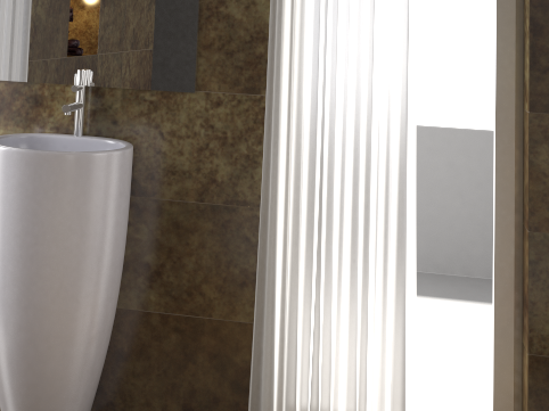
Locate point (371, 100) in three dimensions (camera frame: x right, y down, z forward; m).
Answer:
(0.31, -0.32, 3.21)

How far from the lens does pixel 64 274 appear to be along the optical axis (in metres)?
3.02

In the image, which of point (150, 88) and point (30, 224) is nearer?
point (30, 224)

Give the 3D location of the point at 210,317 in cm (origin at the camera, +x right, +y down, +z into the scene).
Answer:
(-21, 34, 342)

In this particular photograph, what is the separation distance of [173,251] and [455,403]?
127 cm

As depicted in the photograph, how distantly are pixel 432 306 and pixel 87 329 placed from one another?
8.28ft

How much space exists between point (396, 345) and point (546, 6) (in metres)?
1.13

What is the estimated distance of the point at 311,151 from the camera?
3.24 m

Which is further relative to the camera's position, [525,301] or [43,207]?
[525,301]

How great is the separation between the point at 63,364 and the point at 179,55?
993 millimetres

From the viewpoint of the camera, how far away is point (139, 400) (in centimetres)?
349

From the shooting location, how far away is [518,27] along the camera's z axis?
328 cm

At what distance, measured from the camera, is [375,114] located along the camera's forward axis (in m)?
3.24

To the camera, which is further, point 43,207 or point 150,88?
point 150,88

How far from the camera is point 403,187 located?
127 inches

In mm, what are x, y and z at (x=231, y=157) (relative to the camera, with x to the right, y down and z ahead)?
(-137, -150, 3324)

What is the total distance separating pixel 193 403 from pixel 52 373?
54cm

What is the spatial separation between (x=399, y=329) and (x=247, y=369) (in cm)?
50

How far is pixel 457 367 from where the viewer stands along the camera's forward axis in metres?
4.42

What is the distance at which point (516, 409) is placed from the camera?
11.4ft

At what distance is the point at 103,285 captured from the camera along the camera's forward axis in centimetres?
311
